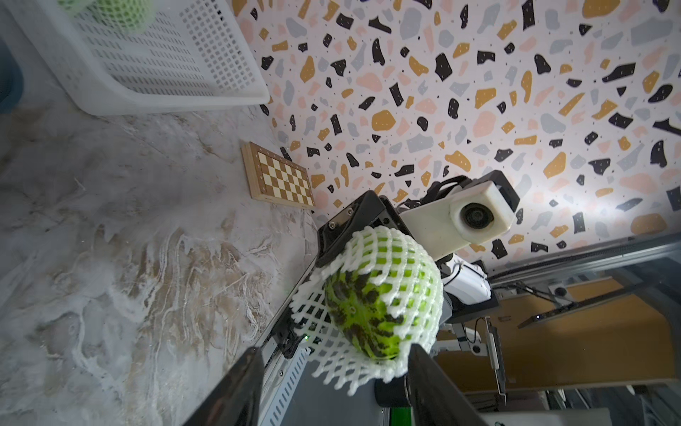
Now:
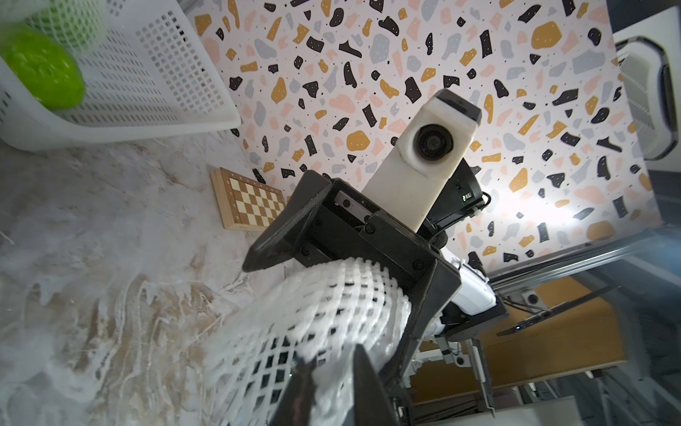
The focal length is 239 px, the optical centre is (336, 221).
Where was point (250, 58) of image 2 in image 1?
[281, 37]
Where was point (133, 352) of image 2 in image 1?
[173, 291]
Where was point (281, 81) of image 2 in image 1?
[310, 60]
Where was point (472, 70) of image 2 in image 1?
[511, 44]
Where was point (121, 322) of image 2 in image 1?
[164, 265]
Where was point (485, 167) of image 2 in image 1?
[517, 150]
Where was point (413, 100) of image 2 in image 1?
[443, 78]
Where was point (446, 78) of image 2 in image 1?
[480, 53]
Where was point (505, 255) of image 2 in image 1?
[534, 244]
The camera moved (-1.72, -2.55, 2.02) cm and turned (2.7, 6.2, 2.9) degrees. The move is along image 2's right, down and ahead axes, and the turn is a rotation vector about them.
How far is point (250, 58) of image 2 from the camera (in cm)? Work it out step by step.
In image 1: (281, 37)
Lens distortion: small, but non-square pixels can throw off triangulation
Depth by eye ≈ 64.0 cm
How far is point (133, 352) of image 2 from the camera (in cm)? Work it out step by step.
In image 1: (173, 291)
Lens distortion: small, but non-square pixels can throw off triangulation
Depth by eye ≈ 27.5 cm
